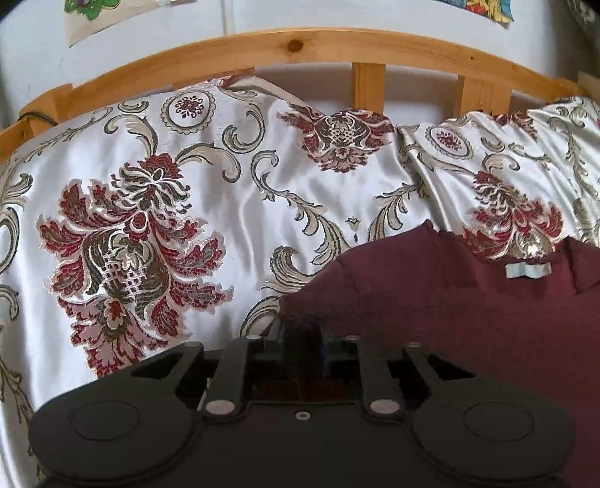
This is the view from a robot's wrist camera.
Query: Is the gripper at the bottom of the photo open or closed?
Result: The gripper looks open.
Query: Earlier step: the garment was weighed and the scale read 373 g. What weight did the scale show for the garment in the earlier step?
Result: The scale showed 373 g.
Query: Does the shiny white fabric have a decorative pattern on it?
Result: Yes, it does.
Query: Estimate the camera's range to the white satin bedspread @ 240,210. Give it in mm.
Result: About 259 mm.
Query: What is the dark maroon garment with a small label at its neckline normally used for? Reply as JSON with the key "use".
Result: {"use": "being worn as clothing"}
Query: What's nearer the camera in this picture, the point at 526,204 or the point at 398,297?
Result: The point at 398,297 is in front.
